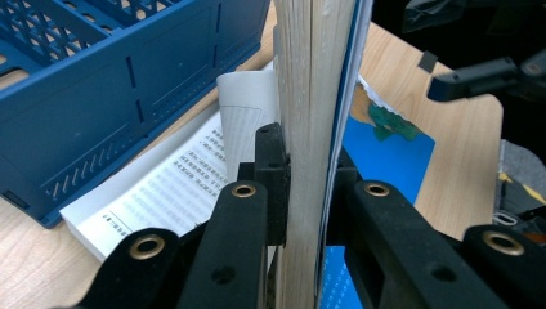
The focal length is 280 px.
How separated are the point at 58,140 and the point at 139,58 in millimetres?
61

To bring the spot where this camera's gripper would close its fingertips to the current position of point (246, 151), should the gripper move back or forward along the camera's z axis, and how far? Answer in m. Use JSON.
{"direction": "forward", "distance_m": 0.061}

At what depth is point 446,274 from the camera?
0.051m

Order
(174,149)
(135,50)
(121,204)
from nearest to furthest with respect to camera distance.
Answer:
(135,50) < (121,204) < (174,149)

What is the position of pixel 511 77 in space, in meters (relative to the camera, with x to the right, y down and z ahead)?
(0.139, -0.045, 0.161)

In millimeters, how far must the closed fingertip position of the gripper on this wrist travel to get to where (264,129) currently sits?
13

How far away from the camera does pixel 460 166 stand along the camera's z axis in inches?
11.84

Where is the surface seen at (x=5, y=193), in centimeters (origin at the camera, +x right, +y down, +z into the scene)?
(-13.3, 1.9, 13.8)

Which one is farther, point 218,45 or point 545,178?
point 545,178

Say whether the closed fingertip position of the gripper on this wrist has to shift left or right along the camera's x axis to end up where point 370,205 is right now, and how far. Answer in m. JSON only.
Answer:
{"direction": "right", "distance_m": 0.020}

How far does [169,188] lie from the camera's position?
7.51 inches

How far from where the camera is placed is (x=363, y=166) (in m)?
0.223

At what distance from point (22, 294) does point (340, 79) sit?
0.665 ft

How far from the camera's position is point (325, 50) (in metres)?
0.070

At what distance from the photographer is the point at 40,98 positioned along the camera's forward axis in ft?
0.397

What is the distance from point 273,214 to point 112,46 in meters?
0.119

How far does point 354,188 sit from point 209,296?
0.048 m

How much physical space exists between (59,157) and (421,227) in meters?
0.176

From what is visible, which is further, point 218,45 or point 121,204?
point 218,45

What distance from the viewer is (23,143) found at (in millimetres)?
128

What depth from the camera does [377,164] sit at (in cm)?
22.8

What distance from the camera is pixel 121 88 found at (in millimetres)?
162

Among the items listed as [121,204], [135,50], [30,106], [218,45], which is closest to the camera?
[30,106]

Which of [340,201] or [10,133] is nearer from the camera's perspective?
[340,201]

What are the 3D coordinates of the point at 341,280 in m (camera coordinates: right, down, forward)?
(0.047, 0.085, 0.190)

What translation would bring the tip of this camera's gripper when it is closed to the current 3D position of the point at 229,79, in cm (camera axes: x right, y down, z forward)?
(-3.1, -4.2, 6.5)

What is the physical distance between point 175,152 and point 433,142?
22.7 centimetres
